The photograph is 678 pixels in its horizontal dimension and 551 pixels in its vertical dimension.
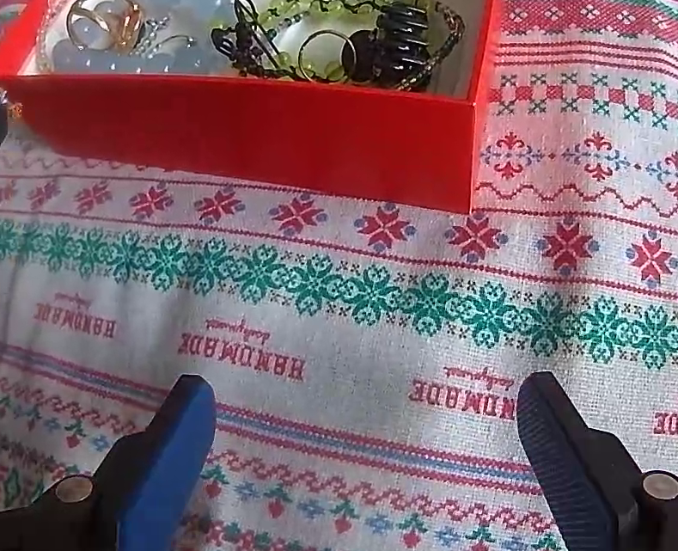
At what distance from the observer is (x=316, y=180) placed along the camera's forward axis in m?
0.166

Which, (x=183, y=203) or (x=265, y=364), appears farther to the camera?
(x=183, y=203)

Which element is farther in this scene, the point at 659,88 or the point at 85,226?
the point at 85,226

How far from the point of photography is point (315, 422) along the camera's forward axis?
0.145 meters

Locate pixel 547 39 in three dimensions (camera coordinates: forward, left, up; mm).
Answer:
(174, -78, 88)

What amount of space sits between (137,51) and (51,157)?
0.075 m

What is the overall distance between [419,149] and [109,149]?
0.123 m

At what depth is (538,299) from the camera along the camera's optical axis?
5.75 inches

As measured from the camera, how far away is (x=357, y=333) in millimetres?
151

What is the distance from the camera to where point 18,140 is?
0.215 metres

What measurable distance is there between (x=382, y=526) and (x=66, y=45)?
0.196 metres

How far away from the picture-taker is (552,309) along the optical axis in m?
0.143

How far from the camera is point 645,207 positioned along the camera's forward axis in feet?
0.476

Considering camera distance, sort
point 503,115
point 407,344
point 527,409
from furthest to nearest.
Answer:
1. point 503,115
2. point 407,344
3. point 527,409

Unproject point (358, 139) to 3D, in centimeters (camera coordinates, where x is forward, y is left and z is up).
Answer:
(13.5, -0.5, 3.5)

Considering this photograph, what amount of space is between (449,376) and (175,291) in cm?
9.0

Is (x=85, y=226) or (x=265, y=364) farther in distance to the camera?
(x=85, y=226)

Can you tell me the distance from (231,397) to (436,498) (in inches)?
2.57

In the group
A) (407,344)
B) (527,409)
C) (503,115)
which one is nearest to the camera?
(527,409)

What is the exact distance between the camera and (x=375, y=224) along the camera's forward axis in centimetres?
16.4

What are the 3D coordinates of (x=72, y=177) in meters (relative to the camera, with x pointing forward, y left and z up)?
(0.197, 0.110, 0.039)

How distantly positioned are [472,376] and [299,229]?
70 millimetres

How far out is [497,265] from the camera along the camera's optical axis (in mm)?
150
